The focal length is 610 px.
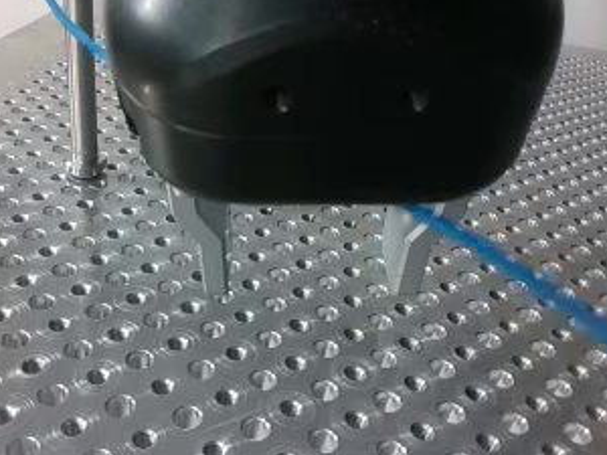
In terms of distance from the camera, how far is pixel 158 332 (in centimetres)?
20.6

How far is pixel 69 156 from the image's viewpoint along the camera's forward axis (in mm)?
306

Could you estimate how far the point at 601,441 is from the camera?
0.196m

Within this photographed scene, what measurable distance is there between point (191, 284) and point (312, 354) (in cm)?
5.6

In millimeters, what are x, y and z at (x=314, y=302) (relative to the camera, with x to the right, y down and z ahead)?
(4, 29, 235)

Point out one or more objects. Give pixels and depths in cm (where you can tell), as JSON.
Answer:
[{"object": "blue cable", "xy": [539, 292]}, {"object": "upright post", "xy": [81, 87], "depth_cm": 27.0}, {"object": "perforated desk", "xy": [33, 391], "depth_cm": 17.5}]

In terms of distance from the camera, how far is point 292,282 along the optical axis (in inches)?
9.60

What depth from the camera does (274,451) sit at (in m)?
0.171

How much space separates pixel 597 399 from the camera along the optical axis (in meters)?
0.213

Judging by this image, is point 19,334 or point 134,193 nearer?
point 19,334

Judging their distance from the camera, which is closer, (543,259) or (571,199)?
(543,259)

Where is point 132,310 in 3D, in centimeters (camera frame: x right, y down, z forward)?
(-6.0, 2.9, 21.3)

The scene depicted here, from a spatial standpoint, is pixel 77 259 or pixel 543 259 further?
pixel 543 259

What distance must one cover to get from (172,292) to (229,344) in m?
0.036

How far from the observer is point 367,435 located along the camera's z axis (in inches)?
7.18

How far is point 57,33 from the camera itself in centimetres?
48.6

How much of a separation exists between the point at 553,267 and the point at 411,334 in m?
0.098

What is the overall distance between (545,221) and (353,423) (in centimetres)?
18.5
